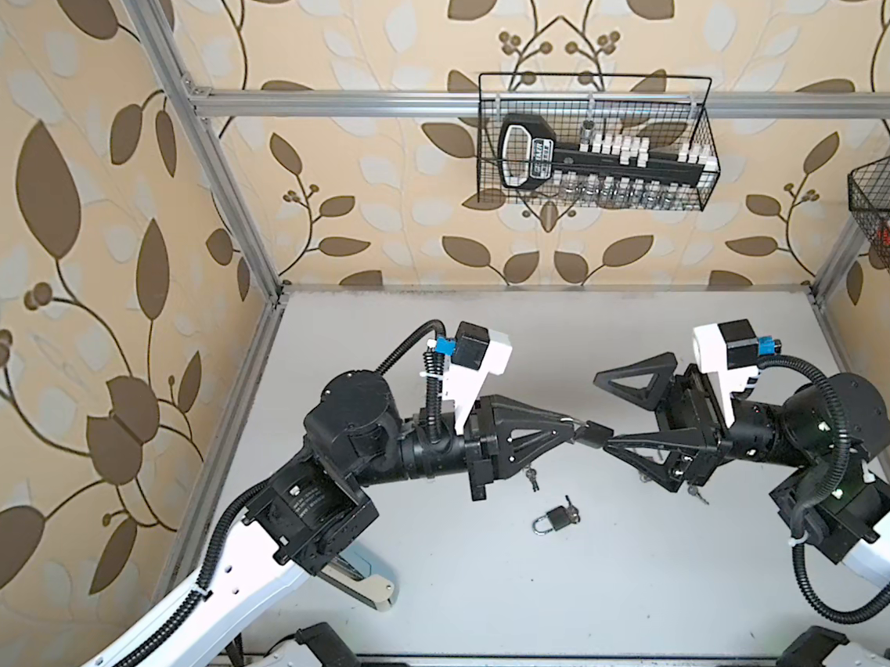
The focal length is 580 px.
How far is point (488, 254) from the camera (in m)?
1.202
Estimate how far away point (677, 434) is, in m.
0.477
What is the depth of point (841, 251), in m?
1.167
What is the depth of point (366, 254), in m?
1.202
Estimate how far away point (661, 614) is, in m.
0.828
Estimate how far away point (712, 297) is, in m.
1.245
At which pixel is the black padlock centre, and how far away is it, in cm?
(562, 516), 90.6 cm
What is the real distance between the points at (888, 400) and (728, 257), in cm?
39.8
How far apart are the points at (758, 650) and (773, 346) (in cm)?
53.9
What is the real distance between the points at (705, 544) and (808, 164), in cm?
69.3
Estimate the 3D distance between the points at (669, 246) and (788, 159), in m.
0.263
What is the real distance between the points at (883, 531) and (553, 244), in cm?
81.9
